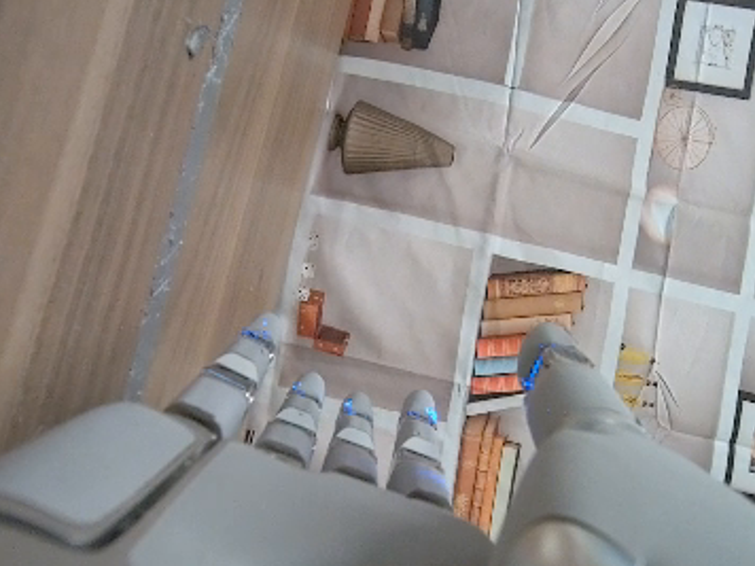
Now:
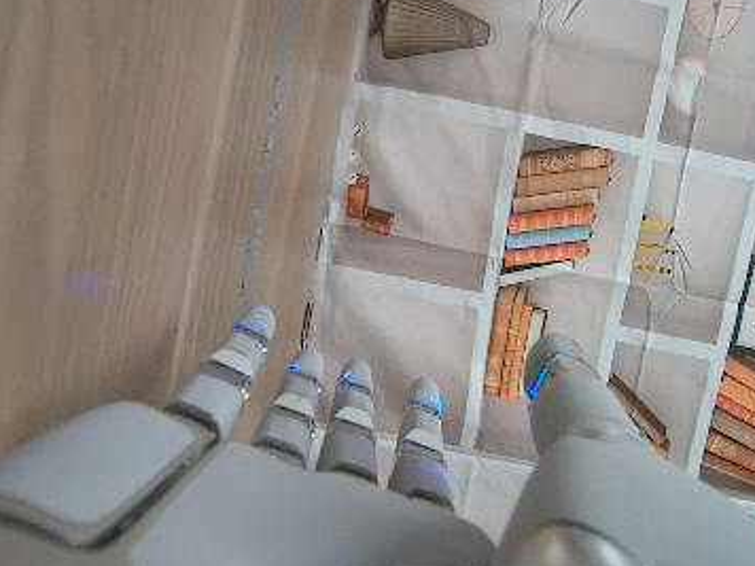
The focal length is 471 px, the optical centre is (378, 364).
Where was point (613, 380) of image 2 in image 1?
hidden
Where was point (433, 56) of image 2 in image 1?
[395, 173]
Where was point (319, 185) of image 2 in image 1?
[263, 300]
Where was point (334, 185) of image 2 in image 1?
[284, 300]
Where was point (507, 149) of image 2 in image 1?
[474, 270]
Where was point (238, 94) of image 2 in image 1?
[83, 245]
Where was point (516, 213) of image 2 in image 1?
[484, 337]
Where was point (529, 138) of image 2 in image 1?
[496, 260]
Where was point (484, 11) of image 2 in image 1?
[448, 132]
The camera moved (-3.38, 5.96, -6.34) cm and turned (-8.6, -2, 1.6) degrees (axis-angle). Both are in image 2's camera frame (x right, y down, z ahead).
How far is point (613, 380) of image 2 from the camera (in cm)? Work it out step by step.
In image 1: hidden, so can't triangulate
Estimated depth: about 58.7 cm
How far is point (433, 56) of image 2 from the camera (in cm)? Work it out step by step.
In image 1: (395, 173)
Lens distortion: small, but non-square pixels can throw off triangulation
Estimated depth: about 53.6 cm
